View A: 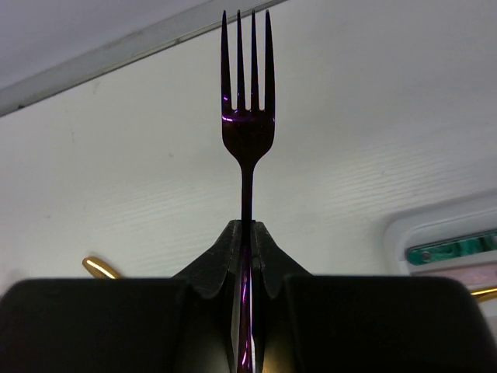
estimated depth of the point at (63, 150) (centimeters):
28.9
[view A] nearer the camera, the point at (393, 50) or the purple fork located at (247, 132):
purple fork located at (247, 132)
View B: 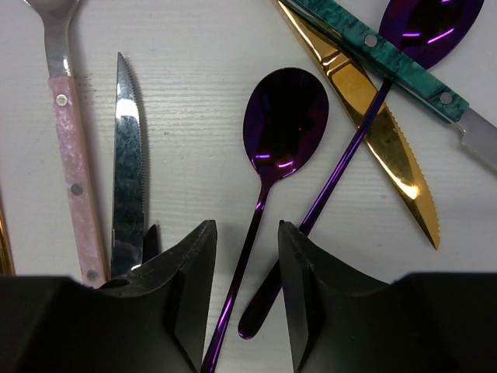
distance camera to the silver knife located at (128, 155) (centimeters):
16.0
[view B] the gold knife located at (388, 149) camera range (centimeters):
15.5
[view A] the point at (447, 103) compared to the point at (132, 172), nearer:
point at (447, 103)
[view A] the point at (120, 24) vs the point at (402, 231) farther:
point at (120, 24)
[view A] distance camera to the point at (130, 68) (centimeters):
27.4
